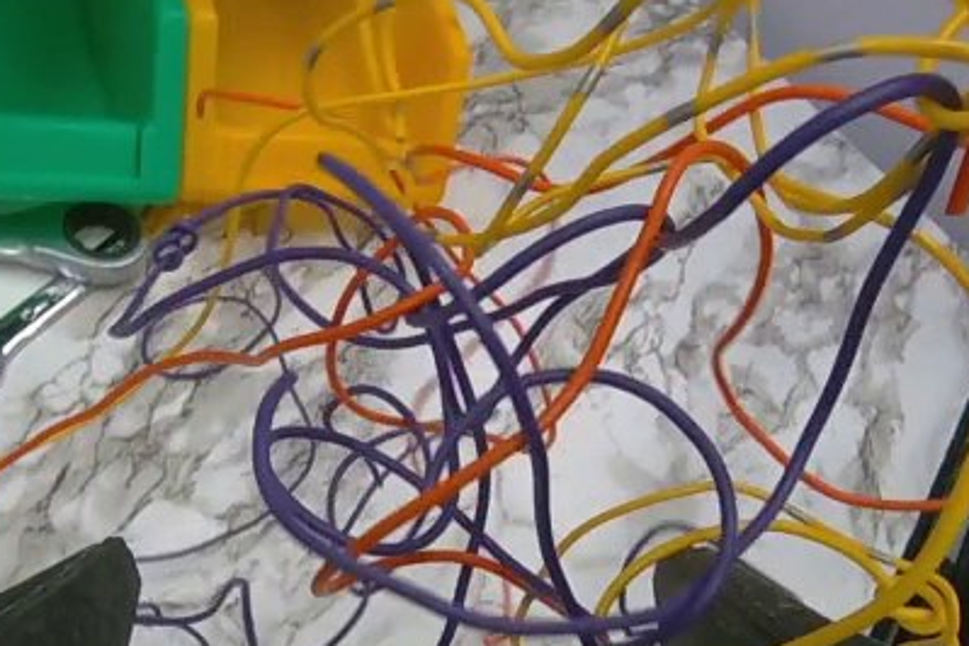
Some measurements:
Query: Which way, right or left, must a person slide the wrench at [86, 241] in this image to put it in line with the gripper?
Result: right
Query: Will moving the gripper forward by 100mm overshoot the wrench at [86, 241] at the fingertips?
Result: No.
